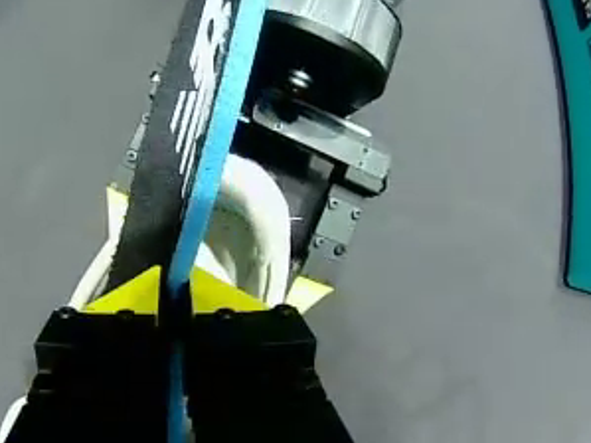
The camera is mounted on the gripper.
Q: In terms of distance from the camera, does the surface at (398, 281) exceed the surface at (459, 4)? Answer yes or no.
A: no
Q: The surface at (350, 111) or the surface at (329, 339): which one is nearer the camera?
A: the surface at (350, 111)
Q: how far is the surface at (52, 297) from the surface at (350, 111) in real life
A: 19.4 centimeters
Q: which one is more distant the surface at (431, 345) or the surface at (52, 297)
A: the surface at (431, 345)
